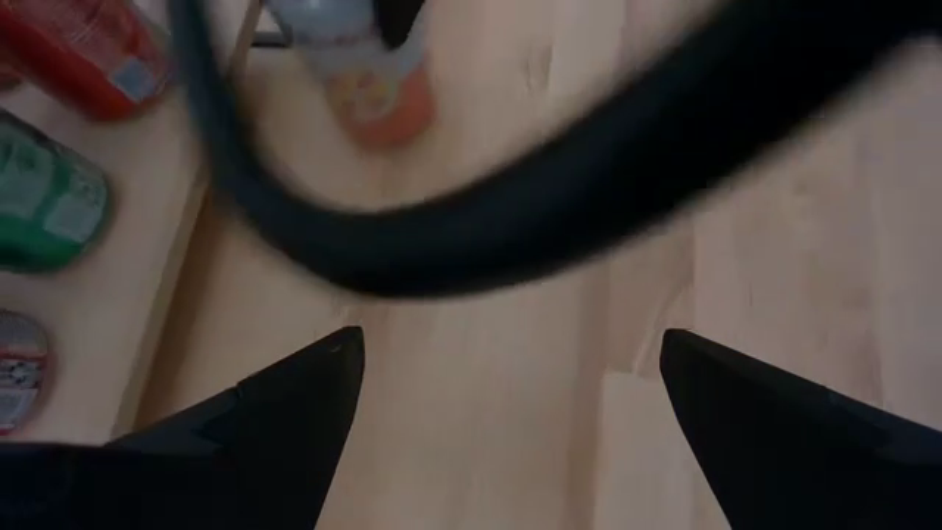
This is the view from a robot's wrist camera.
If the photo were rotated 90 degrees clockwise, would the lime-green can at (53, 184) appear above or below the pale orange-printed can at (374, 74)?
above
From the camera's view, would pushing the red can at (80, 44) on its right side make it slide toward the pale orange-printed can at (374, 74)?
no
